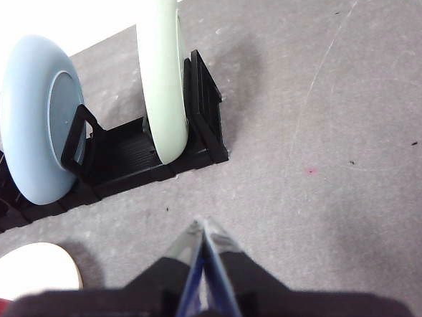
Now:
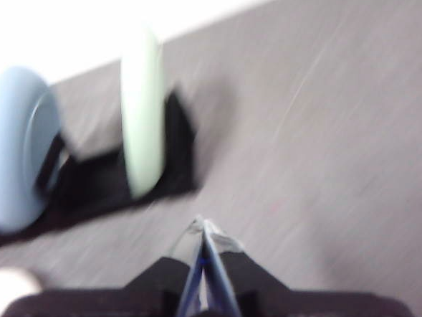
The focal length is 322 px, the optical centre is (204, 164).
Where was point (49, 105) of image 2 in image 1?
[69, 77]
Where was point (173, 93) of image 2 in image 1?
[194, 56]
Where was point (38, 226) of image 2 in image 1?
[70, 197]
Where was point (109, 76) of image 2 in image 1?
[129, 42]
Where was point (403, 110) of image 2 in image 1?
out of view
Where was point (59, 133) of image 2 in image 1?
[80, 107]
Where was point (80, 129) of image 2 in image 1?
[103, 101]
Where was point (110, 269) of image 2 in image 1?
[141, 238]
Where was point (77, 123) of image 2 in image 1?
[100, 93]
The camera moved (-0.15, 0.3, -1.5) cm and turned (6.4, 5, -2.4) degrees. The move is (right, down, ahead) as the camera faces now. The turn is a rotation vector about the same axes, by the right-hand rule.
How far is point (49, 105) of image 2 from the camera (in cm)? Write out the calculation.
Match in image 1: (69, 77)
Lens distortion: small
Without the rotation = (69, 77) rotated by (-6.4, -5, 2.4) degrees = (42, 106)
Parallax in x = 42 − 49 = -7 px, too small to triangulate
Depth ≈ 41.4 cm
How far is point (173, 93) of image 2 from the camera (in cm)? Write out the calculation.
Match in image 1: (194, 56)
Lens distortion: small
Without the rotation = (194, 56) rotated by (-6.4, -5, 2.4) degrees = (170, 93)
Parallax in x = 170 − 173 = -3 px, too small to triangulate
Depth ≈ 41.1 cm
